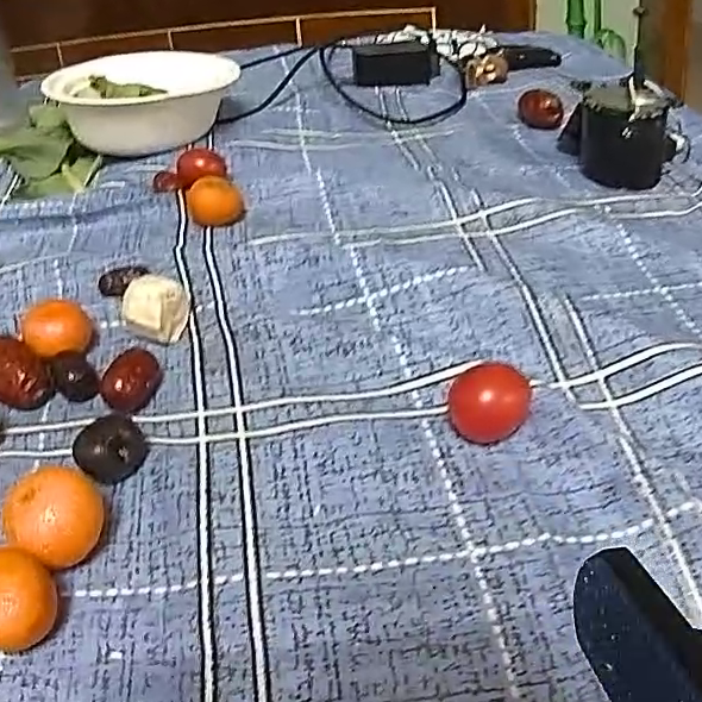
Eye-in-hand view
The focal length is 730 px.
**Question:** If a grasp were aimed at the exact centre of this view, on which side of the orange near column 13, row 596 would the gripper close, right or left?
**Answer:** right

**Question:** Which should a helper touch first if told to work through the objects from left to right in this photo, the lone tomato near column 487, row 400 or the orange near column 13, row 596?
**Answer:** the orange

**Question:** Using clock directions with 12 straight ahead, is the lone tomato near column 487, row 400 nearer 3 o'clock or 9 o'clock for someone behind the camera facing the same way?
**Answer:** 3 o'clock

